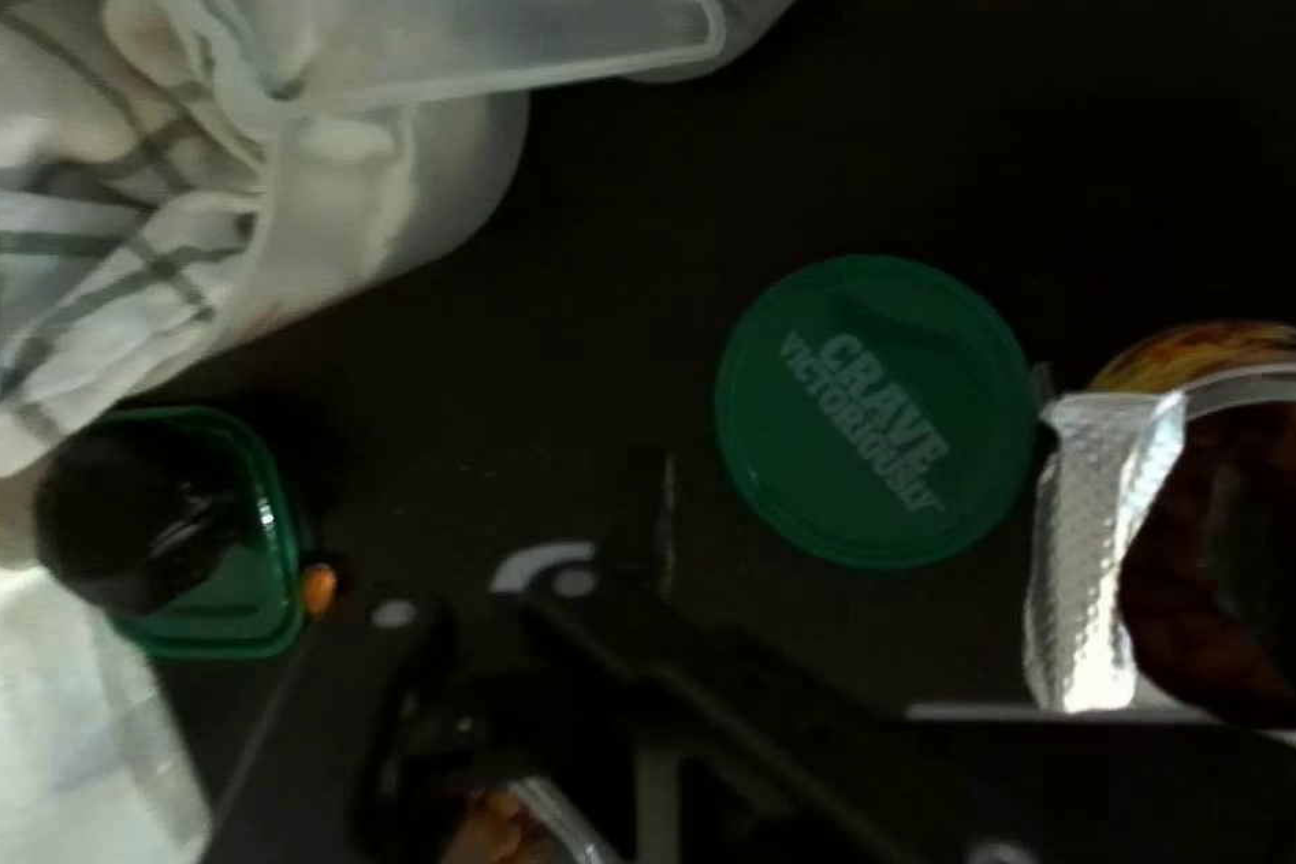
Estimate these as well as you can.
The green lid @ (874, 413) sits 27.2 centimetres from the camera.
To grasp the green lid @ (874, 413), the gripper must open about 8.7 centimetres.
